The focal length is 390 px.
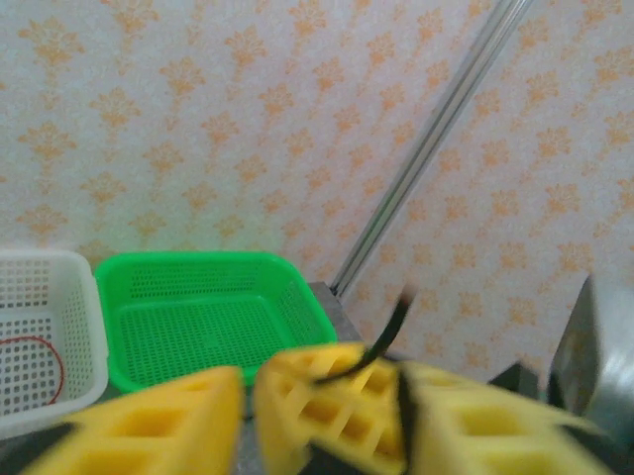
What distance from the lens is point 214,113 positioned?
1.840 ft

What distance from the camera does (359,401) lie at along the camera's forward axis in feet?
0.414

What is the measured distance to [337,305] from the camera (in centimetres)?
92.8

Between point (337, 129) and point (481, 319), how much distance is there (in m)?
0.433

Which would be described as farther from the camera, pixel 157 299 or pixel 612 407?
pixel 157 299

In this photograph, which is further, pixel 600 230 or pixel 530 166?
pixel 530 166

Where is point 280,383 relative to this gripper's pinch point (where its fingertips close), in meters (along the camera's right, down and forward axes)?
(-0.012, 0.015, 0.040)

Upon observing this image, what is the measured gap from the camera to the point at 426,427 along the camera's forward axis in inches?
2.54

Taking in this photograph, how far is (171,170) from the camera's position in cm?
59.0

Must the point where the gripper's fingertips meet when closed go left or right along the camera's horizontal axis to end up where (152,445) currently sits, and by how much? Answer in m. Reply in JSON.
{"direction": "left", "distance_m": 0.026}

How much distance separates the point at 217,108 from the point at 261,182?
16.1 centimetres

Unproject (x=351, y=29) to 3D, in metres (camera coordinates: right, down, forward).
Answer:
(0.057, -0.308, 0.570)

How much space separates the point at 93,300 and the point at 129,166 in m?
0.195

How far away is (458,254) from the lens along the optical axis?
0.751m

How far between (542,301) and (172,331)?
621 millimetres

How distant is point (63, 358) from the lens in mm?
554

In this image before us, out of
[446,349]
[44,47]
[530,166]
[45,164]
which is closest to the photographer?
[44,47]

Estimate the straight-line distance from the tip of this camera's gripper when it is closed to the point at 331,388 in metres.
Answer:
0.041

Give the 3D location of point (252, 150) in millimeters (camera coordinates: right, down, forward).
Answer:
(-98, -142, 634)

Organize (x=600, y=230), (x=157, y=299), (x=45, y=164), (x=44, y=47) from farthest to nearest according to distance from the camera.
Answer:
1. (x=157, y=299)
2. (x=600, y=230)
3. (x=45, y=164)
4. (x=44, y=47)

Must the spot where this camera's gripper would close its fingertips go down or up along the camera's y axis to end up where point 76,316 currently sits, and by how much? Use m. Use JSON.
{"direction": "down", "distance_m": 0.077}

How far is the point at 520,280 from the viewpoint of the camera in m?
0.658

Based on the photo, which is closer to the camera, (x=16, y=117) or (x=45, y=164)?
(x=16, y=117)

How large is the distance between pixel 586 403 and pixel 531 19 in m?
0.747

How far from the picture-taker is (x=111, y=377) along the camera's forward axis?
47.7 cm

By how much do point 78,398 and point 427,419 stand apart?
1.615ft

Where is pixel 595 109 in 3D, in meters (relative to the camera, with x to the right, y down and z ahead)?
(0.421, -0.192, 0.573)
